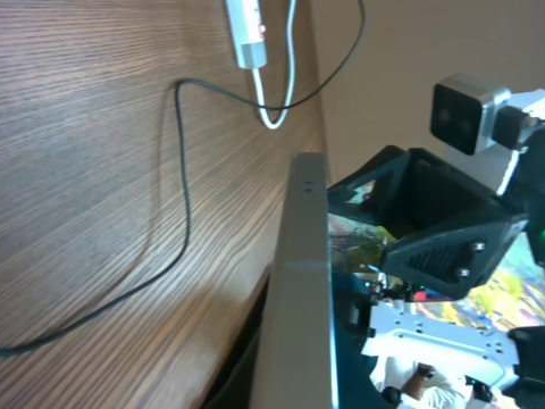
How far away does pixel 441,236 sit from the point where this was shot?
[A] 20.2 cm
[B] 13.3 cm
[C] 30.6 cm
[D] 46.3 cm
[A] 20.2 cm

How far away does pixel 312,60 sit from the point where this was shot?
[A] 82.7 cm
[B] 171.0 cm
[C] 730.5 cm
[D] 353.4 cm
[A] 82.7 cm

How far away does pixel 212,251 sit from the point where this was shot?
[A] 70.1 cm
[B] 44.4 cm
[B] 44.4 cm

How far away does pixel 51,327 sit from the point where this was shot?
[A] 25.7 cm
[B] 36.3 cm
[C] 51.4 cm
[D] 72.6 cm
[A] 25.7 cm

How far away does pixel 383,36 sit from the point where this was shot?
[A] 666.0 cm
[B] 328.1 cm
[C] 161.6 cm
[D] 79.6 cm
[D] 79.6 cm

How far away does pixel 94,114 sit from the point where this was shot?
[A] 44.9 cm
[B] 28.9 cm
[B] 28.9 cm

